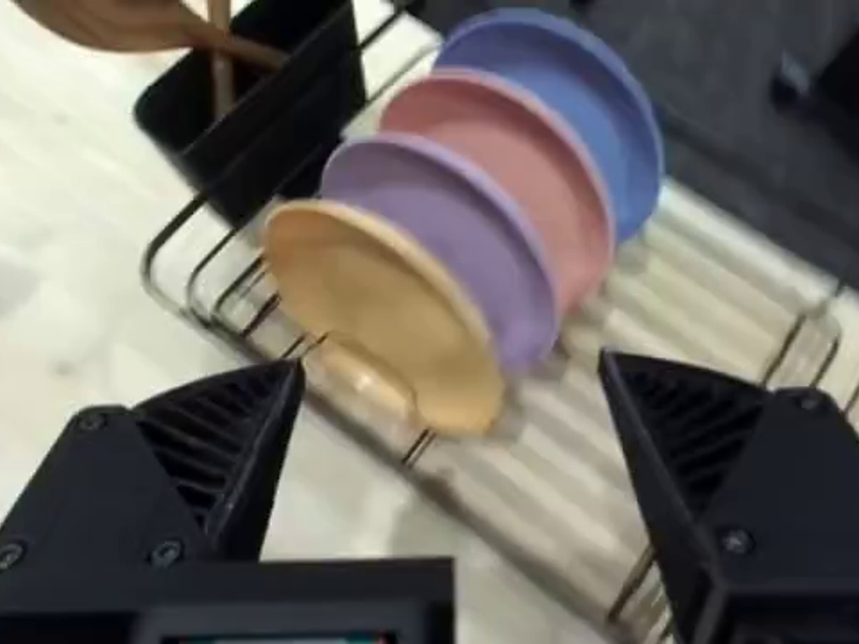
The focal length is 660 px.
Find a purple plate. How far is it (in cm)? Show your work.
Location: (464, 226)
Opposite edges: (357, 140), (557, 330)
Size in pixels = √((557 - 357)² + (330 - 140)²) = 276 px
Physical size ≈ 15.6 cm
Distance from the camera = focal length · physical size / size in pixels = 660 · 15.6 / 276 = 37.3 cm
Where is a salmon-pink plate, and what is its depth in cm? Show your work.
Location: (541, 160)
Opposite edges: (426, 78), (609, 264)
Size in pixels = √((609 - 426)² + (264 - 78)²) = 261 px
Physical size ≈ 15.5 cm
Distance from the camera = focal length · physical size / size in pixels = 660 · 15.5 / 261 = 39.2 cm
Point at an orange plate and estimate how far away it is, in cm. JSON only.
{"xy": [383, 322], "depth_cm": 40.7}
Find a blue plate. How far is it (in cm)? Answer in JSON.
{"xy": [582, 81], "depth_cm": 39.9}
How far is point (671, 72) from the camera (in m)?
1.671
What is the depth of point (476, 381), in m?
0.379
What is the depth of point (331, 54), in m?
0.428
